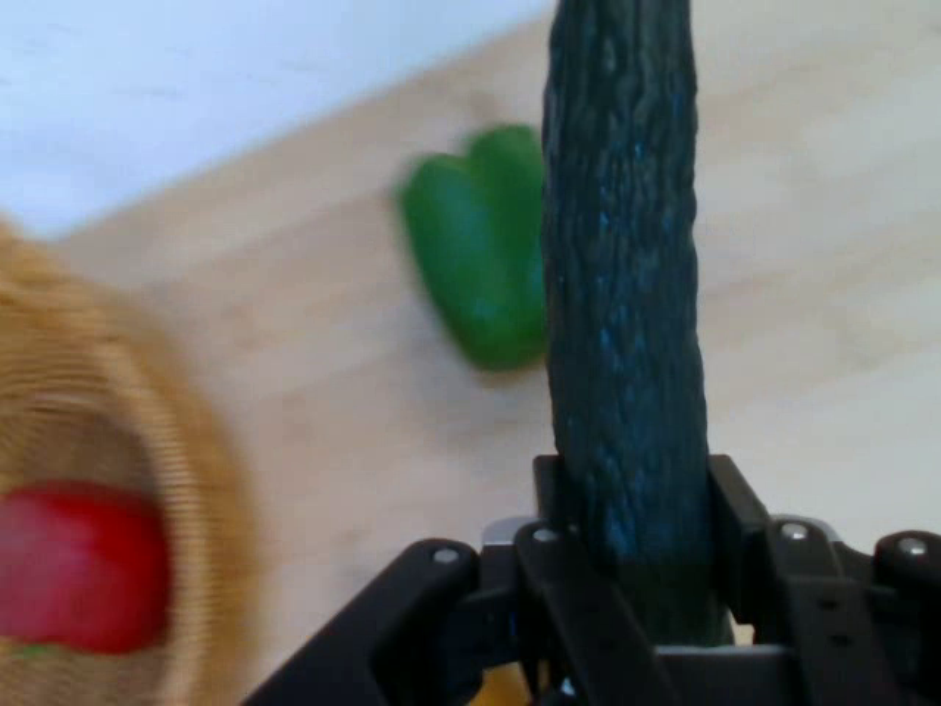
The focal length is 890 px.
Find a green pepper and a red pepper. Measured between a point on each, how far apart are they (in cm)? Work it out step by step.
Green pepper: pixel (478, 265), depth ≈ 30.3 cm
Red pepper: pixel (74, 565), depth ≈ 34.8 cm
Offset across the image ≈ 19.3 cm
Depth offset = 34.8 - 30.3 = 4.5 cm
Distance = √(offset across the image² + depth offset²) = √(19.3² + 4.5²) = 19.8 cm
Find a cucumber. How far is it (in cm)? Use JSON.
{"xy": [625, 294], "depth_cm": 14.8}
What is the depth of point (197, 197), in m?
0.44
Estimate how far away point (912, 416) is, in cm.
33.2
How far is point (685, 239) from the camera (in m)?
0.15
